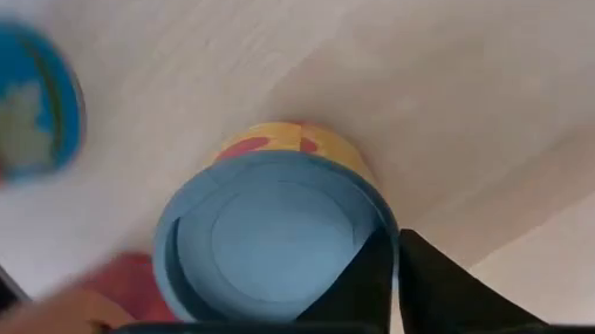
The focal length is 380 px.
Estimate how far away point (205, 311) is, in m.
0.119
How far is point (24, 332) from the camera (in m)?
0.115
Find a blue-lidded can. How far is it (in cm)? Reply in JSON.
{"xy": [31, 109], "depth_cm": 13.0}
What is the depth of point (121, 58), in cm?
14.0
